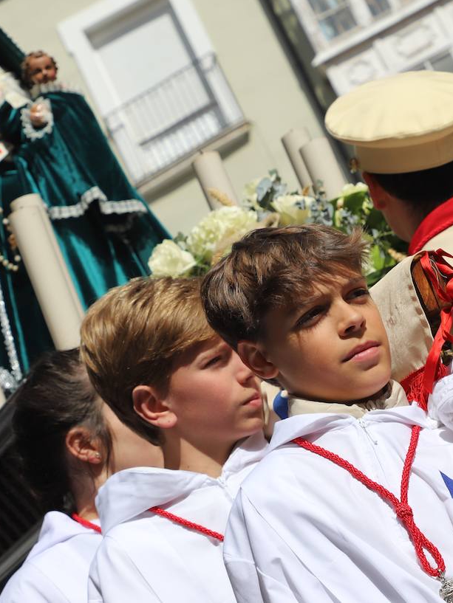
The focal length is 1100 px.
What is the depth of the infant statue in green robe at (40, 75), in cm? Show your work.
Endpoints: (36, 51), (44, 126)
True size ≈ 34.7 cm
Size in the image = √((44 - 36)² + (126 - 51)²) = 75 px
Distance = focal length × true size / size in the image = 1100 × 34.7 / 75 = 508.9 cm
